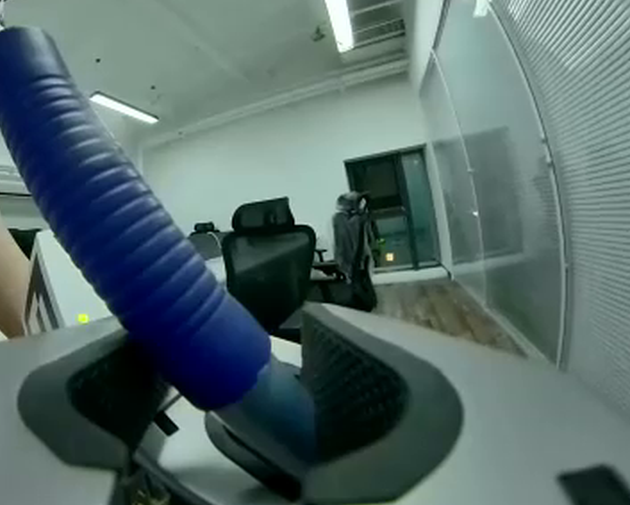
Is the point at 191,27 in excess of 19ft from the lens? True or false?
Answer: false
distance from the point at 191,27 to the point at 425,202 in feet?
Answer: 15.0ft
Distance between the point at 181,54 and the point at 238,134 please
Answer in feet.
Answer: 6.1ft
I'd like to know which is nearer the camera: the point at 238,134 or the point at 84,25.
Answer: the point at 84,25
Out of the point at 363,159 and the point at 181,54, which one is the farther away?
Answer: the point at 363,159
